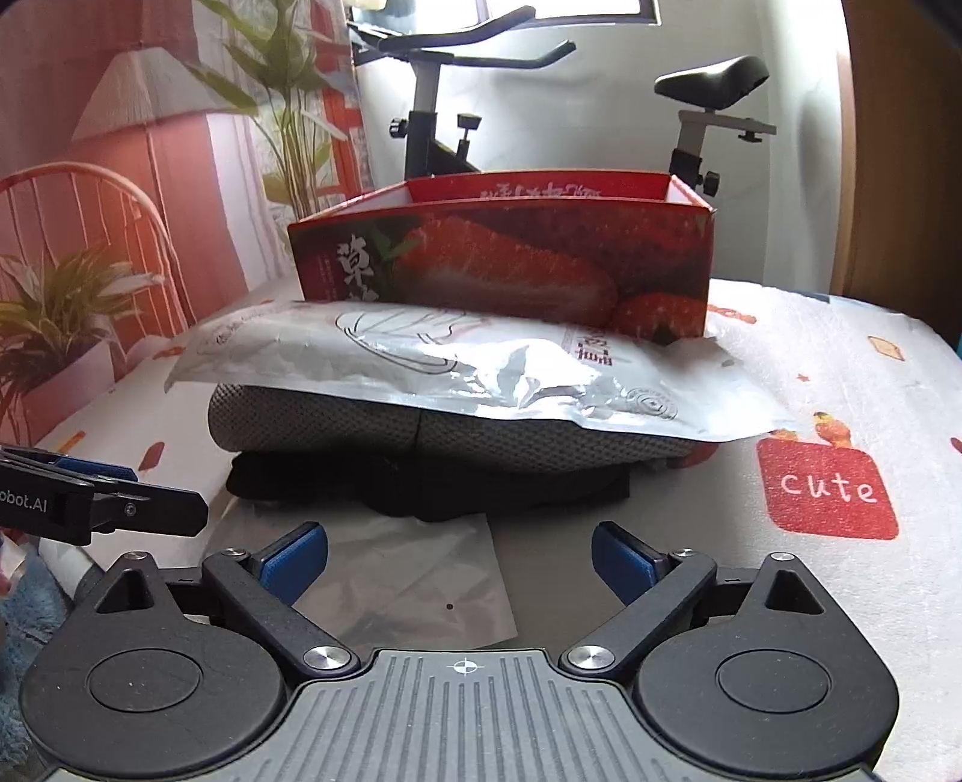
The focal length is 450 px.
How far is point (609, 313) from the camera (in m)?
0.272
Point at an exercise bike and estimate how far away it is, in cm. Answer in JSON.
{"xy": [433, 121], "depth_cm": 86.2}
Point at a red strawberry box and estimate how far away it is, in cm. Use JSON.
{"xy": [511, 259], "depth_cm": 27.3}
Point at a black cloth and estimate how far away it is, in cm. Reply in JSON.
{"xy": [433, 488], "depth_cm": 21.1}
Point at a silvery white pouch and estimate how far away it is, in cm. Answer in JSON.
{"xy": [469, 367], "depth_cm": 16.6}
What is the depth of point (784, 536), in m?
0.176
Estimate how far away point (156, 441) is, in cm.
32.7
